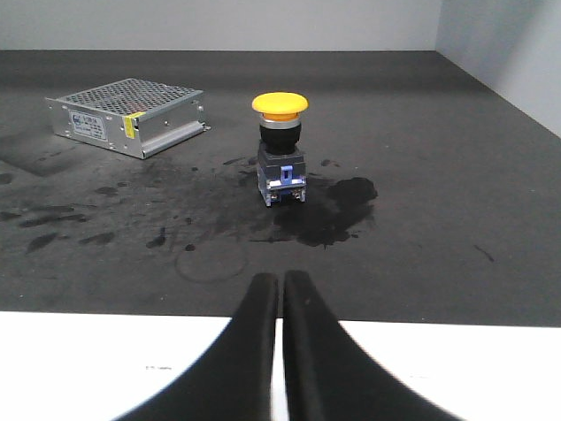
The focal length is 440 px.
Q1. What's the camera depth reading for pixel x=243, y=339? [inches] Format: JSON
A1. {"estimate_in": 3.3}

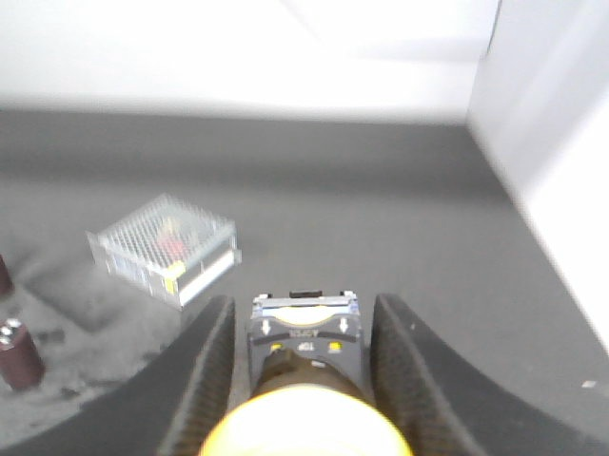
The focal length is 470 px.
Q2. What's the camera depth reading for pixel x=585, y=292? [inches] Format: JSON
A2. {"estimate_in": 18.9}

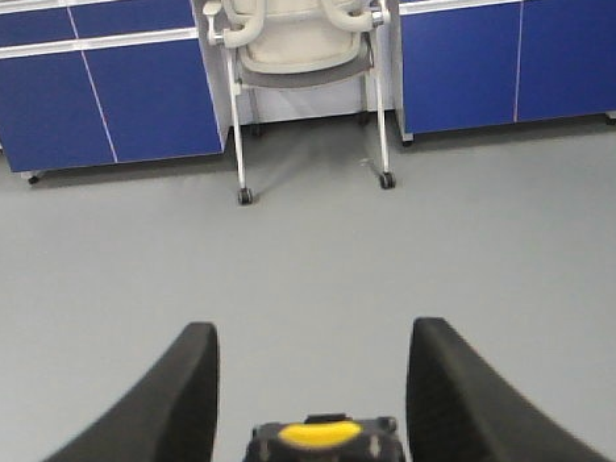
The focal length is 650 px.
Q3. What's the camera depth reading for pixel x=94, y=273? [inches] Format: JSON
A3. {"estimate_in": 76.7}

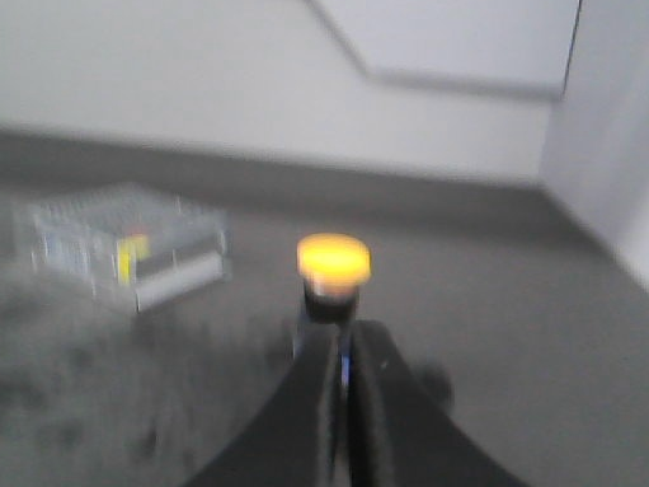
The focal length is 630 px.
Q4. What's the camera depth reading for pixel x=379, y=319? [inches] Format: JSON
A4. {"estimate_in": 17.5}

